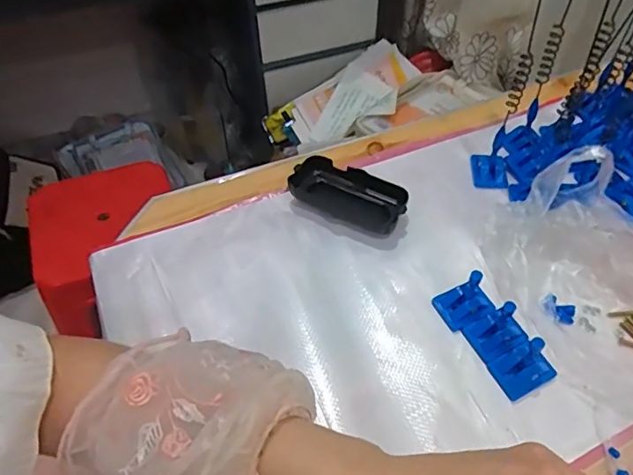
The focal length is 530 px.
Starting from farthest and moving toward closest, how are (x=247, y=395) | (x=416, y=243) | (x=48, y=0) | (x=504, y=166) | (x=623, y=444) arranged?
(x=48, y=0), (x=504, y=166), (x=416, y=243), (x=623, y=444), (x=247, y=395)

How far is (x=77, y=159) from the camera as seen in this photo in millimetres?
1624

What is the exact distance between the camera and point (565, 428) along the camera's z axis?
0.374 m

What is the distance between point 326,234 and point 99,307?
19.9 centimetres

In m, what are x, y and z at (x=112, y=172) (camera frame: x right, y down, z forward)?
(-0.423, -0.136, 1.167)

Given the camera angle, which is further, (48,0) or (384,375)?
(48,0)

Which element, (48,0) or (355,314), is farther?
(48,0)

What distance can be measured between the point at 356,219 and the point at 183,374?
0.801 ft

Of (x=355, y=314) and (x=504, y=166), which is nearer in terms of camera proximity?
(x=355, y=314)

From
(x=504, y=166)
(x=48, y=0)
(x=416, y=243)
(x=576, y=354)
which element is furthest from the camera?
(x=48, y=0)

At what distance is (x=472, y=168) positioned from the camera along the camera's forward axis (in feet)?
1.779

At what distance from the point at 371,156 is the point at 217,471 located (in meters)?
0.362

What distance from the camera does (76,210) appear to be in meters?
1.123

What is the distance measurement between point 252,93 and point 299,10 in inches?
17.44

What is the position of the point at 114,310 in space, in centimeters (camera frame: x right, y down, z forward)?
(-16.1, 5.9, 44.8)

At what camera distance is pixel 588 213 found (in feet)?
1.434

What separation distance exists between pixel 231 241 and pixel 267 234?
3.2cm

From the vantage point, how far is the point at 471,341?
0.417 metres

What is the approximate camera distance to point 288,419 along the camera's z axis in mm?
304

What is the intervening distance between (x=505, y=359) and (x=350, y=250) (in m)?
0.165

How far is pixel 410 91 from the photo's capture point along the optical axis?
120.1 centimetres

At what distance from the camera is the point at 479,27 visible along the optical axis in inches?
44.74

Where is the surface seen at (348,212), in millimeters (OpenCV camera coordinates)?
(32, -23, 512)
